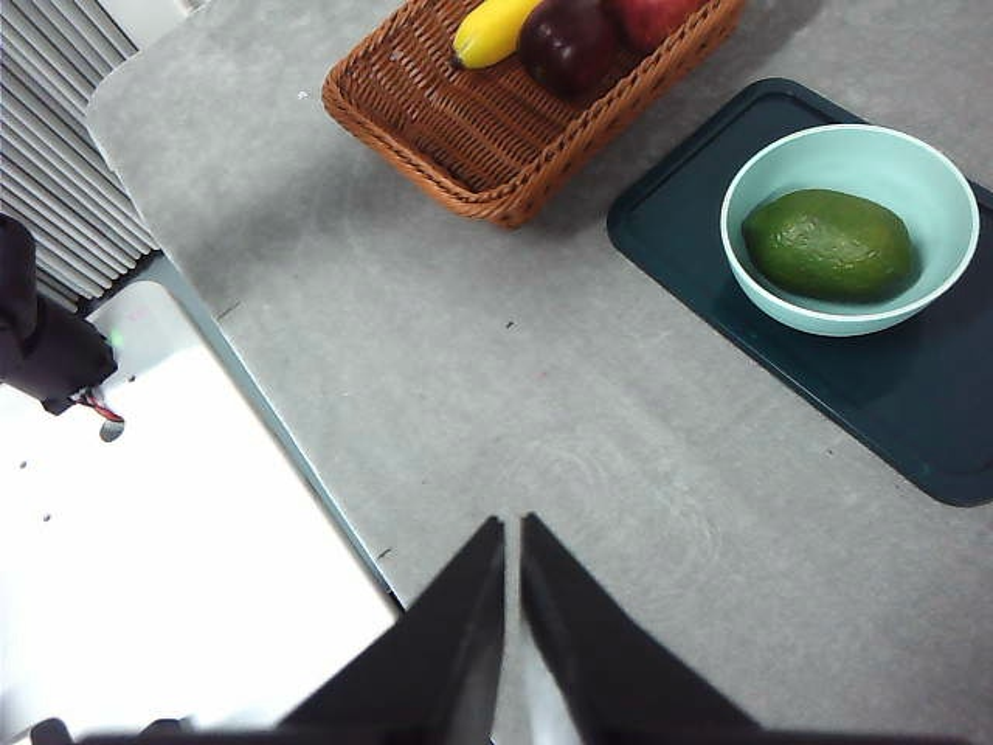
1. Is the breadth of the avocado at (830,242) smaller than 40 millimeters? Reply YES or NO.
NO.
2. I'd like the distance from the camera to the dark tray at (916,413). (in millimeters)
~362 millimeters.
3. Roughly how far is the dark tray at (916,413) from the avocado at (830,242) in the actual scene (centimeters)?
~9.9 centimeters.
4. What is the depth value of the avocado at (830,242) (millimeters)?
~359 millimeters.
